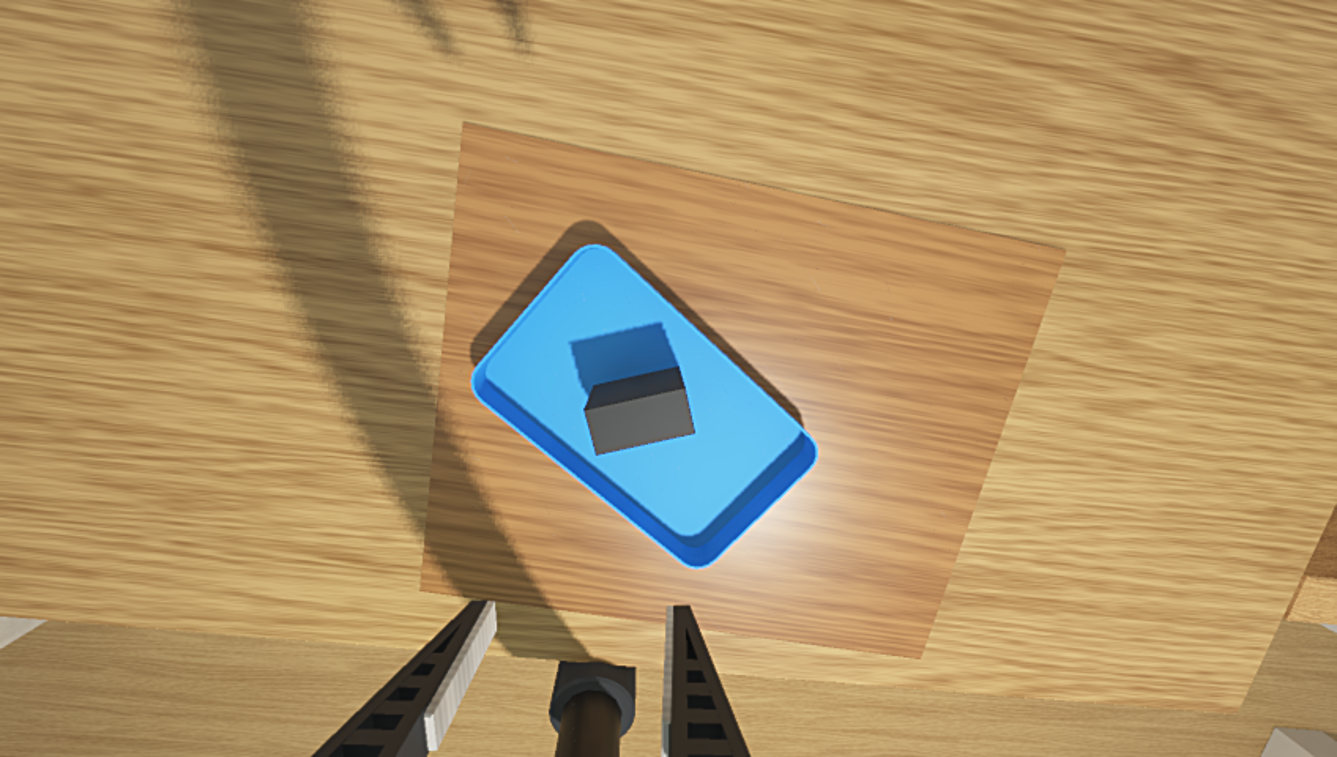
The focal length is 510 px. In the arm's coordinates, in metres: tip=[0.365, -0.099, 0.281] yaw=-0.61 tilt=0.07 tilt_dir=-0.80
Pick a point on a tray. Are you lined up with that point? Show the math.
Tray: pixel (629, 341)
Where the gripper would land: (630, 346)
Gap right in the picture ≈ 0.000 m
Gap up in the picture ≈ 0.005 m
Picture right, in the arm's axes = (cos(yaw), sin(yaw)) = (cos(-0.61), sin(-0.61)) = (0.820, -0.573)
Picture up, in the arm's axes = (-sin(yaw), cos(yaw)) = (0.573, 0.820)
Move = gap right · picture right + gap up · picture up = 0.000 · (0.820, -0.573) + 0.005 · (0.573, 0.820) = (0.003, 0.004) m
New position = tip + move = (0.365, -0.099) + (0.003, 0.004) = (0.368, -0.095) m
Length of the move = √(0.003² + 0.004²) = 0.005 m
Lined up (within 0.02 m)? 0.005 < 0.02, so yes
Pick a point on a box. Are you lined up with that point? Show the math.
Box: pixel (639, 410)
Where the gripper would land: (630, 346)
Gap right in the picture ≈ 0.009 m
Gap up in the picture ≈ -0.036 m
Picture right, in the arm's axes = (cos(yaw), sin(yaw)) = (cos(-0.61), sin(-0.61)) = (0.820, -0.573)
Picture up, in the arm's axes = (-sin(yaw), cos(yaw)) = (0.573, 0.820)
Move = gap right · picture right + gap up · picture up = 0.009 · (0.820, -0.573) + (-0.036) · (0.573, 0.820) = (-0.013, -0.035) m
New position = tip + move = (0.365, -0.099) + (-0.013, -0.035) = (0.352, -0.134) m
Length of the move = √((-0.013)² + (-0.035)²) = 0.037 m
Lined up (within 0.02 m)? 0.037 ≥ 0.02, so no
